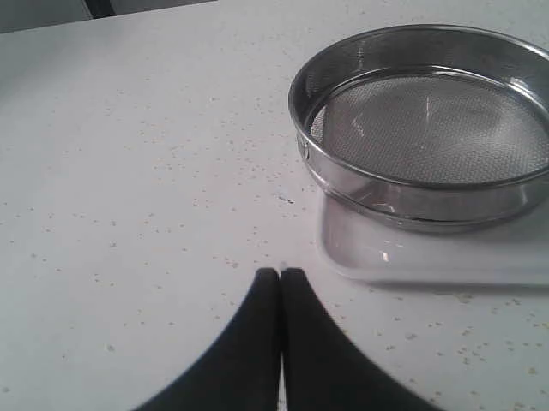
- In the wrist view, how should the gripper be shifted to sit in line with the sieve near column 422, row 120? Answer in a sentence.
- That's 0.119 m right and 0.001 m up.
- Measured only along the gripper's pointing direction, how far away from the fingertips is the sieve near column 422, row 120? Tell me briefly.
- Still 0.241 m.
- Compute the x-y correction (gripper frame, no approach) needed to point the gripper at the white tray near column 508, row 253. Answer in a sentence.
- It's 0.144 m right and 0.060 m down.
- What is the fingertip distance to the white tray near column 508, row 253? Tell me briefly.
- Roughly 0.204 m.
